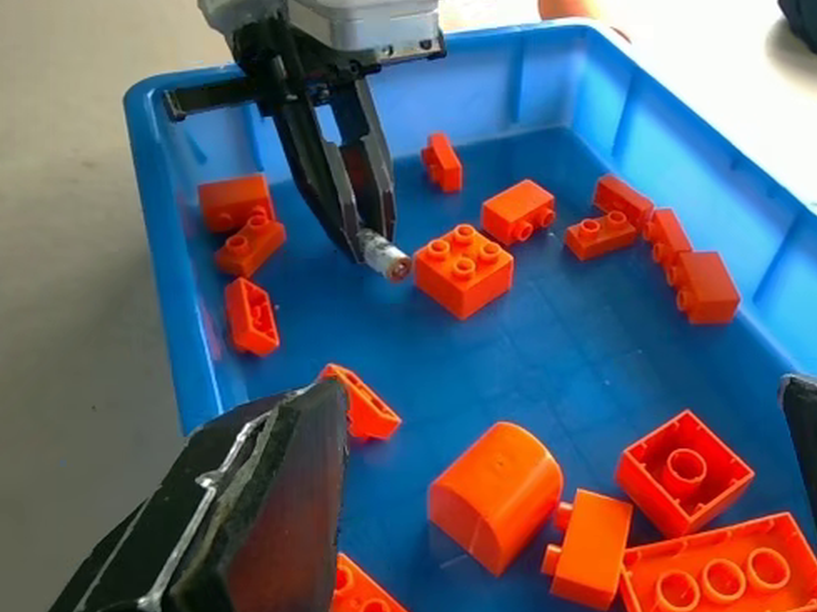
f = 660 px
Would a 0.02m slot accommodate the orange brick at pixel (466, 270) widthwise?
No

